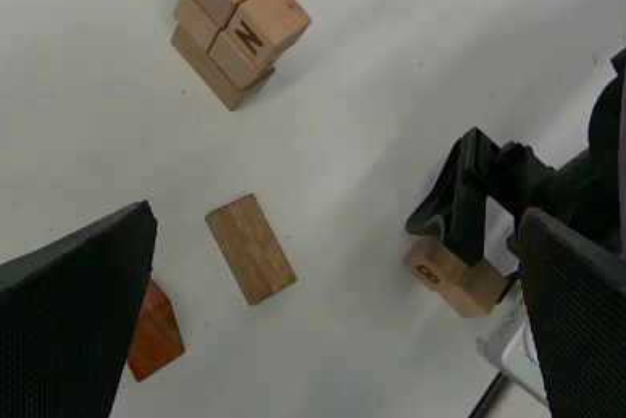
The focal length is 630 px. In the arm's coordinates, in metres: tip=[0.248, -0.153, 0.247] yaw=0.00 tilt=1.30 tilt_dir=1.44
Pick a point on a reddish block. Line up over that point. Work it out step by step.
Reddish block: pixel (154, 333)
Where the gripper would land: (176, 316)
Gap right in the picture ≈ -0.010 m
Gap up in the picture ≈ -0.009 m
Picture right, in the arm's axes = (cos(yaw), sin(yaw)) = (cos(0.00), sin(0.00)) = (1.000, 0.000)
Picture up, in the arm's axes = (-sin(yaw), cos(yaw)) = (0.000, 1.000)
Move = gap right * picture right + gap up * picture up = -0.010 * (1.000, 0.000) + (-0.009) * (0.000, 1.000) = (-0.010, -0.009) m
Goal = tip + move = (0.248, -0.153) + (-0.010, -0.009) = (0.238, -0.162) m
Distance to move = sqrt((-0.010)^2 + (-0.009)^2) = 0.013 m
Lined up to begin with (within 0.02 m)? 0.013 < 0.02, so yes
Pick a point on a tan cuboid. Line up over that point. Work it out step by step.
Tan cuboid: pixel (250, 249)
Where the gripper would land: (176, 316)
Gap right in the picture ≈ 0.040 m
Gap up in the picture ≈ 0.042 m
Picture right, in the arm's axes = (cos(yaw), sin(yaw)) = (cos(0.00), sin(0.00)) = (1.000, 0.000)
Picture up, in the arm's axes = (-sin(yaw), cos(yaw)) = (0.000, 1.000)
Move = gap right * picture right + gap up * picture up = 0.040 * (1.000, 0.000) + 0.042 * (0.000, 1.000) = (0.040, 0.042) m
Goal = tip + move = (0.248, -0.153) + (0.040, 0.042) = (0.288, -0.111) m
Distance to move = sqrt(0.040^2 + 0.042^2) = 0.058 m
Lined up to begin with (within 0.02 m)? 0.058 >= 0.02, so no
